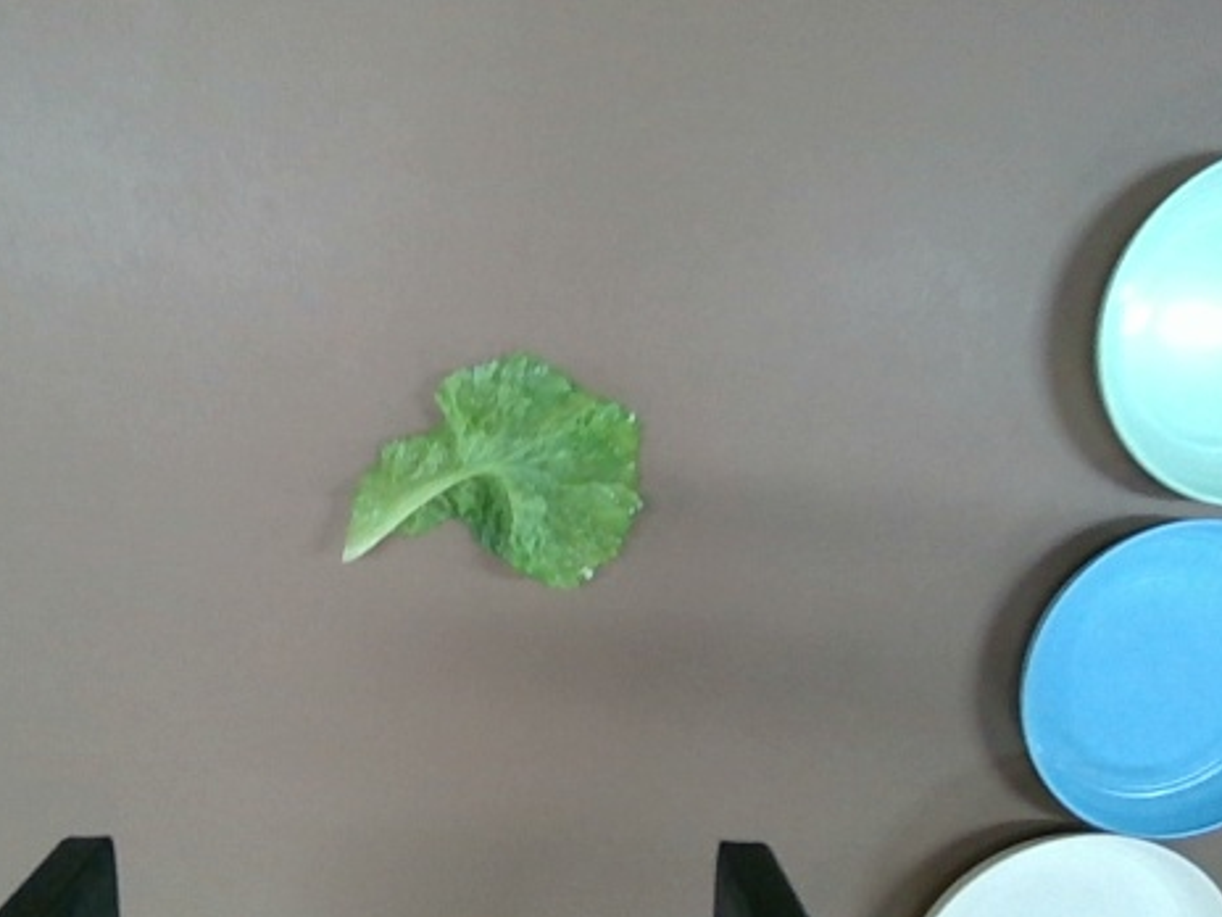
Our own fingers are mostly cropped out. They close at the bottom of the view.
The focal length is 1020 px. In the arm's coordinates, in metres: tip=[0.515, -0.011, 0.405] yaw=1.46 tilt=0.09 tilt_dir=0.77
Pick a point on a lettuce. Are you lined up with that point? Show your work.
Lettuce: at (533, 462)
Where the gripper would land: (408, 519)
Error right in the image ≈ 0.069 m
Error up in the image ≈ 0.032 m
Image right, in the arm's axes = (cos(yaw), sin(yaw)) = (cos(1.46), sin(1.46)) = (0.111, 0.994)
Image up, in the arm's axes = (-sin(yaw), cos(yaw)) = (-0.994, 0.111)
Move = error right × image right + error up × image up = 0.069 × (0.111, 0.994) + 0.032 × (-0.994, 0.111) = (-0.024, 0.072) m
Goal = tip + move = (0.515, -0.011) + (-0.024, 0.072) = (0.491, 0.061) m
Distance to move = √((-0.024)² + 0.072²) = 0.076 m
Lined up (within 0.02 m)? 0.076 ≥ 0.02, so no
